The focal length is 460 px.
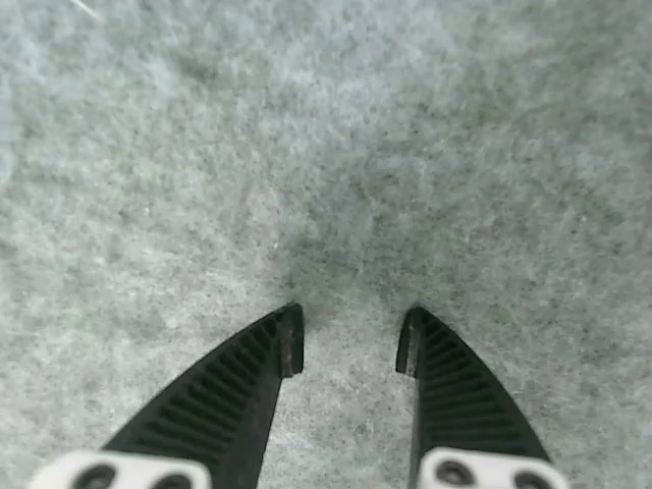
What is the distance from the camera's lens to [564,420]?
0.17 m

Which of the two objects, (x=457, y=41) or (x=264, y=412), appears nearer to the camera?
(x=264, y=412)

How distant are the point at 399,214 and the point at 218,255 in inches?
2.34

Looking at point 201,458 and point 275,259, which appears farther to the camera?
point 275,259

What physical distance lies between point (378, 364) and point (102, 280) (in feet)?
0.32

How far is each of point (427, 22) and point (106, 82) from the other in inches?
3.59

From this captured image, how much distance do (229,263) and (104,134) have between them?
0.05 meters

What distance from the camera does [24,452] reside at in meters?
0.18

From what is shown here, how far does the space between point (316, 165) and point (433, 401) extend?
7.5cm

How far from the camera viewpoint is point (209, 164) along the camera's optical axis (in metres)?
0.14

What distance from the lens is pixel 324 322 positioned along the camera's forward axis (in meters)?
0.16

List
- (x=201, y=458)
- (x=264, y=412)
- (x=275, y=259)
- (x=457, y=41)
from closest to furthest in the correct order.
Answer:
(x=201, y=458)
(x=264, y=412)
(x=457, y=41)
(x=275, y=259)

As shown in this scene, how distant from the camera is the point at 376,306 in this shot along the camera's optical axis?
0.506 ft

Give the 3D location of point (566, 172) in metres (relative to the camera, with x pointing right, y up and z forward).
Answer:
(0.069, 0.022, 0.138)

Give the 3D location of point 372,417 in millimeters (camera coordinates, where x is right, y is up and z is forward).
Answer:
(14, -63, 169)

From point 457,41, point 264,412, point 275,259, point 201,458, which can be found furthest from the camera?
point 275,259

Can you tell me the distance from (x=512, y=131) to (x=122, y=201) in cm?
11.9

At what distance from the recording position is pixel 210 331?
0.16 metres

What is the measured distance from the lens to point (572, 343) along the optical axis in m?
0.16

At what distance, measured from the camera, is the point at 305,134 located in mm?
135

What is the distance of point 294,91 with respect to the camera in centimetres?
13.1

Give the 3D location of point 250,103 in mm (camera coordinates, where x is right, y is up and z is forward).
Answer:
(-24, 41, 132)

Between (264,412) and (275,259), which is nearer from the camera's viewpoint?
(264,412)
